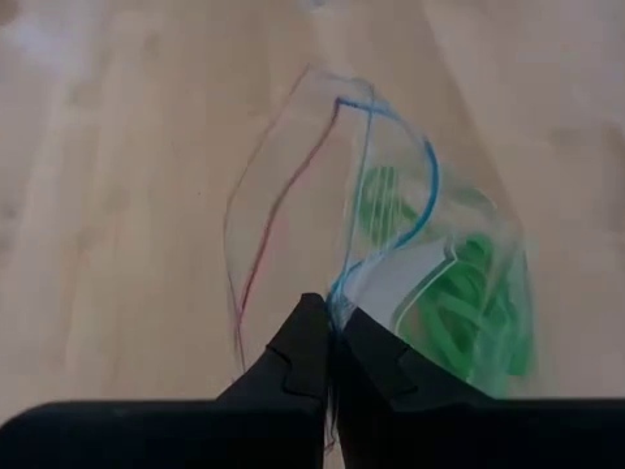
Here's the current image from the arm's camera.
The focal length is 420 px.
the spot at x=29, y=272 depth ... 24.3 cm
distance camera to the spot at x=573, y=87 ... 29.4 cm
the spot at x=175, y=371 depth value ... 21.1 cm
